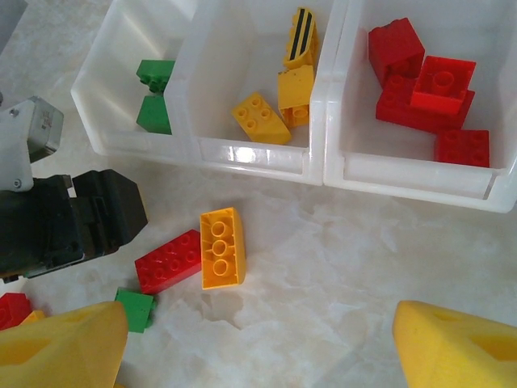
Relative to the end effector, the white translucent three-compartment plastic tray at (x=224, y=44) falls on the left.
To be aimed dead at the white translucent three-compartment plastic tray at (x=224, y=44), I should move in my camera view up.
The axial distance from the jaws to the white translucent three-compartment plastic tray at (x=224, y=44) is 25 cm.
